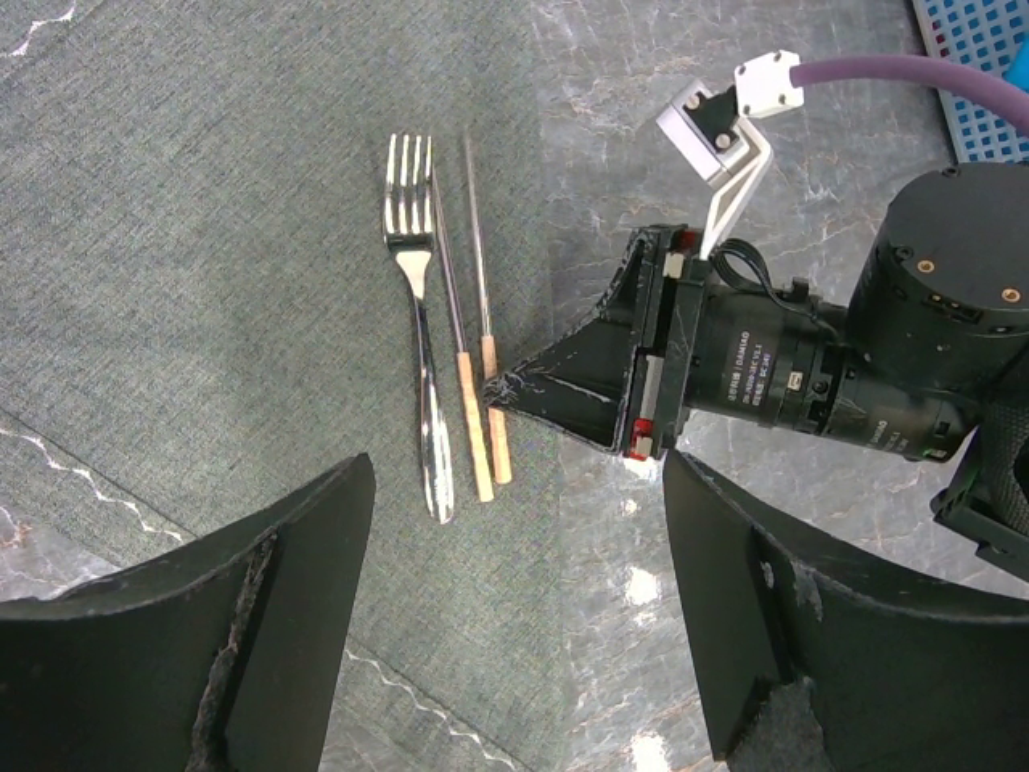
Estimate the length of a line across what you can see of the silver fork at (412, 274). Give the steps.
Real size ≈ 19.1 cm
Edge pixels: (403, 135), (428, 507)
Size in the image = √((428 - 403)² + (507 - 135)²) = 373 px
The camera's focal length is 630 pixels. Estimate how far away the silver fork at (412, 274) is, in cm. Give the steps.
Depth = focal length × real size / size in the image = 630 × 19.1 / 373 = 32.3 cm
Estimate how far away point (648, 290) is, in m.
0.256
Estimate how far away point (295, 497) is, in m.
0.116
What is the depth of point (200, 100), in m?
0.280
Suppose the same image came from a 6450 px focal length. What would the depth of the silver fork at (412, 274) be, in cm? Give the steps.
Depth = focal length × real size / size in the image = 6450 × 19.1 / 373 = 330.3 cm
